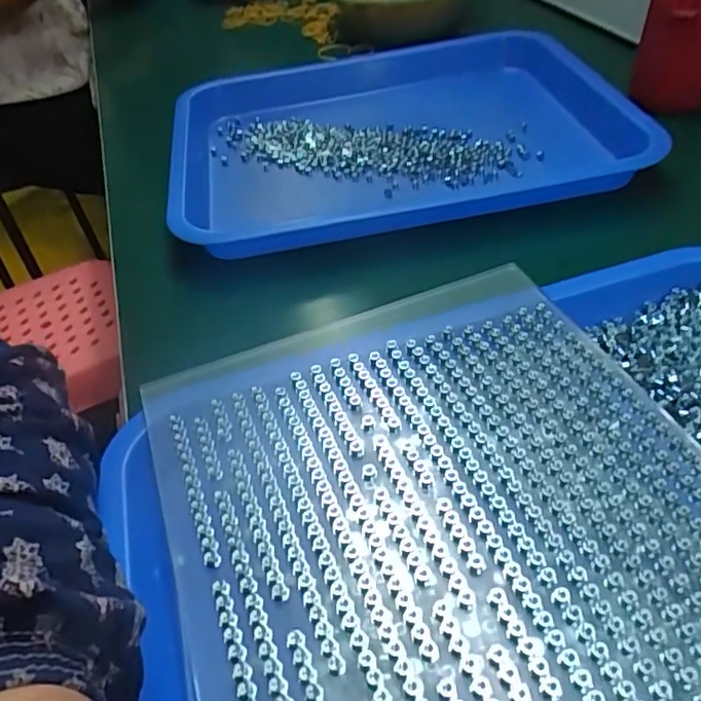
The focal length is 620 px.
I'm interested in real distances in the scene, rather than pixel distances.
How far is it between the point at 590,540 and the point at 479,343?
116mm

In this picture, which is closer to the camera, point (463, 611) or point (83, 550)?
point (83, 550)

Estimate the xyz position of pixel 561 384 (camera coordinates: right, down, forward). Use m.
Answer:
(0.102, 0.017, 0.298)

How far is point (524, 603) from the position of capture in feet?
0.739

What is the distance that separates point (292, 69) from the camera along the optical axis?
63.2cm

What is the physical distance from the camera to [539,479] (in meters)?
0.263

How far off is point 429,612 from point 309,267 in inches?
34.11

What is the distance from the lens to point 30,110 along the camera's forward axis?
1012 millimetres

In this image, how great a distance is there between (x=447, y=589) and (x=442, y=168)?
1.249ft

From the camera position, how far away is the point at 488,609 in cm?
22.6

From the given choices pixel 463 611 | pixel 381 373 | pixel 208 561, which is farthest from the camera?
pixel 381 373

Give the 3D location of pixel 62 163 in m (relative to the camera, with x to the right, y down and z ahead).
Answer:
(-0.487, -0.315, 1.044)

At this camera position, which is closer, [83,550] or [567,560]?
[83,550]

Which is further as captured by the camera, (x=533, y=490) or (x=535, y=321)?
(x=535, y=321)

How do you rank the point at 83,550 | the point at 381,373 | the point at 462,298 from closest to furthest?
the point at 83,550
the point at 381,373
the point at 462,298

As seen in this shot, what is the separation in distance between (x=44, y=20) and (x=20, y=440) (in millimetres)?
1034

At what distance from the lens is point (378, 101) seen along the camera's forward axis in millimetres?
671

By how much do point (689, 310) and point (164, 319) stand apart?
3.575ft

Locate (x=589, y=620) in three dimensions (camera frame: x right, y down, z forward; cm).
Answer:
(8.5, 9.6, 21.9)

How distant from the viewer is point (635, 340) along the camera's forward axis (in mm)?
355

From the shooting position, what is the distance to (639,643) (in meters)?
0.212

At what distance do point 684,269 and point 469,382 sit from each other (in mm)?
160

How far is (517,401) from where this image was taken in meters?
0.295
